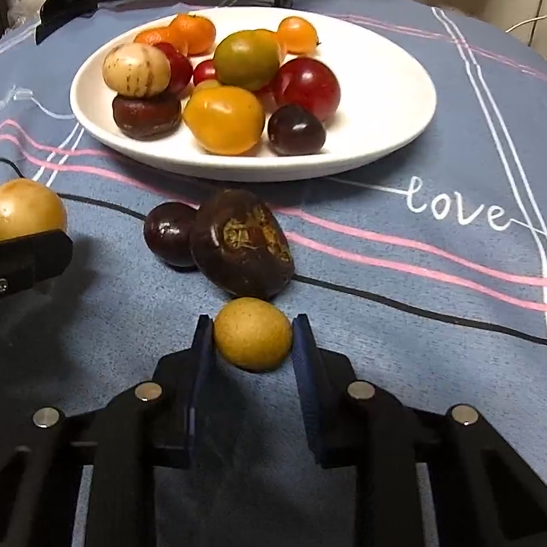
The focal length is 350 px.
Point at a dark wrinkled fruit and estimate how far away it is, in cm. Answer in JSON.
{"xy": [239, 245], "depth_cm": 12.2}
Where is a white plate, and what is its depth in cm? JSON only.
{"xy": [387, 105], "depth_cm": 21.7}
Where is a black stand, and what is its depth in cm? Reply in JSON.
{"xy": [70, 0], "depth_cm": 38.5}
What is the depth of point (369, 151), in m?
0.150
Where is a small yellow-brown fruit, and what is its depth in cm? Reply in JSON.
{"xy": [252, 334], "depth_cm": 11.3}
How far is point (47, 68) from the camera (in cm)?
28.9
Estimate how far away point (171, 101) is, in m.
0.191
